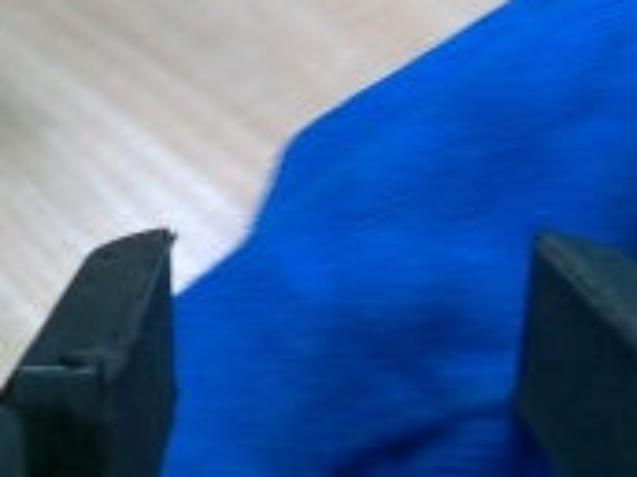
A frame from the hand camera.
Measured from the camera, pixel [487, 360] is 14.0 centimeters away.
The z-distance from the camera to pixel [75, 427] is 6.9 centimeters.
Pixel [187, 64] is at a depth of 24.5 centimeters.
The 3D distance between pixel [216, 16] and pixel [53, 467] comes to 20.9 centimeters.
